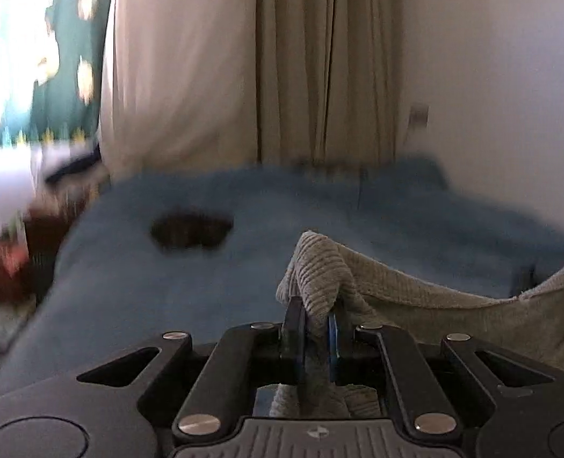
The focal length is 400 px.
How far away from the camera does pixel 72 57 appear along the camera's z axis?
1.784 metres

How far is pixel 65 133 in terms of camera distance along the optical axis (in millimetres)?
1888

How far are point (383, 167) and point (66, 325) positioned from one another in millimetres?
1635

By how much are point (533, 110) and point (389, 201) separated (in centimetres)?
74.5

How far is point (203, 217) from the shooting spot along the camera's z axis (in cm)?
143.1

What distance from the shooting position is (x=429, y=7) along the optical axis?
1.703m

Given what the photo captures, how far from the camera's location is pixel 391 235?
1410 mm

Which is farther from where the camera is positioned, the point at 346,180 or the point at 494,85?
the point at 346,180

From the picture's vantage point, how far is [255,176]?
5.813 feet

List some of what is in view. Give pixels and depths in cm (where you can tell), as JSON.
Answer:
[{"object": "knit", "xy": [454, 307]}, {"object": "bed", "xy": [400, 227], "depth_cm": 151.3}]

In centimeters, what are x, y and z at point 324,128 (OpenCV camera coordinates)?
(22.3, -54.2, 210.2)

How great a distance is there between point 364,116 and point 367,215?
74.9 centimetres

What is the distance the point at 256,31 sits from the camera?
1.883 m

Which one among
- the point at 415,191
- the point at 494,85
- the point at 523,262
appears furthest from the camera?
the point at 415,191

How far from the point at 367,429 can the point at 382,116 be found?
2237mm

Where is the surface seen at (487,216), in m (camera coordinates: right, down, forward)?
(0.711, -0.041, 1.254)

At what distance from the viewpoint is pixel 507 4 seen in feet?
3.989

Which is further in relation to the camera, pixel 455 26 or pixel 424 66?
pixel 424 66
